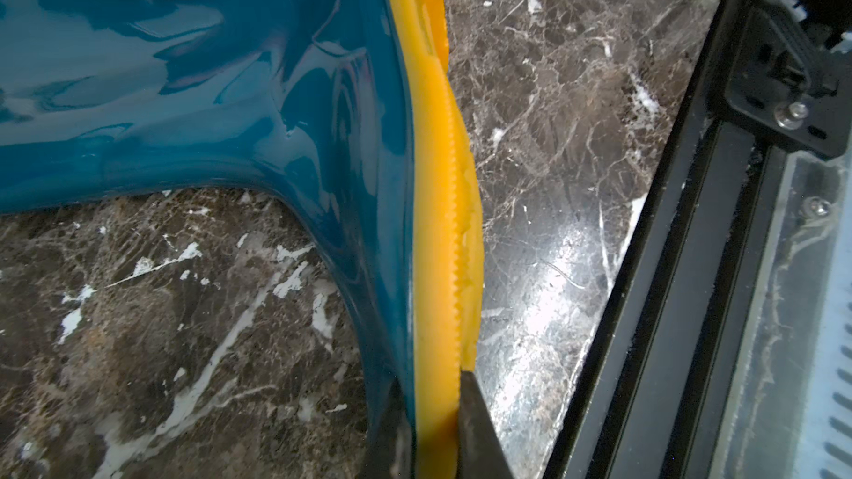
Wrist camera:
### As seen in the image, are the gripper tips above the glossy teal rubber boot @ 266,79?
no

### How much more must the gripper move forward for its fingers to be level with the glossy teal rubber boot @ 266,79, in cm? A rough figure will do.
12 centimeters

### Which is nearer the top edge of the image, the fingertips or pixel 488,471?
the fingertips

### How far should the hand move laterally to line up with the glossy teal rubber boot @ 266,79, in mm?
86 millimeters left

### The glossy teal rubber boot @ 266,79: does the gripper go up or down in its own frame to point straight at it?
up

